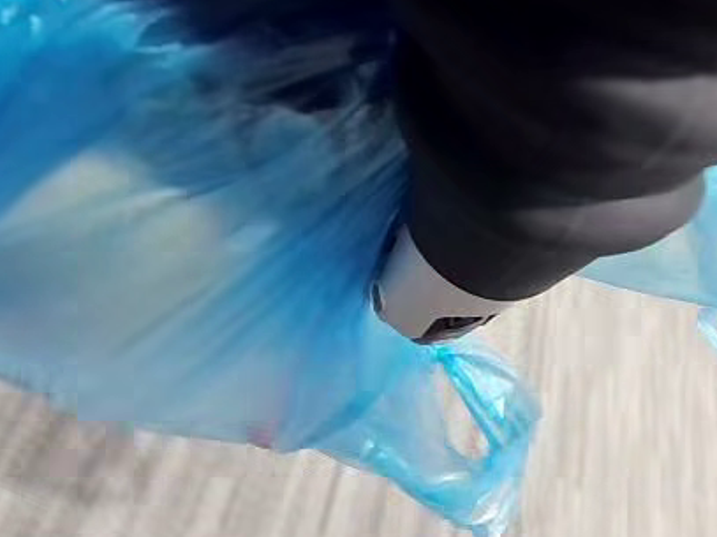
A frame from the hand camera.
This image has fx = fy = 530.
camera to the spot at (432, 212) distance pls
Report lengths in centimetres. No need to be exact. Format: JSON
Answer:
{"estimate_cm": 8}
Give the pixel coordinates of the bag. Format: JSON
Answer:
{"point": [117, 243]}
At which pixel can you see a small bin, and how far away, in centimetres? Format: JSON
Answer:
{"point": null, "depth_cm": null}
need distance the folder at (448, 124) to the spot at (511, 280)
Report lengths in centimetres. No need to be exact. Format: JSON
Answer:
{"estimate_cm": null}
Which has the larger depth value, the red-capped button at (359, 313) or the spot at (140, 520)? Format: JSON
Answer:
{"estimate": null}
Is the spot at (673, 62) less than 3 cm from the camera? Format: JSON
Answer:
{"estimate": false}
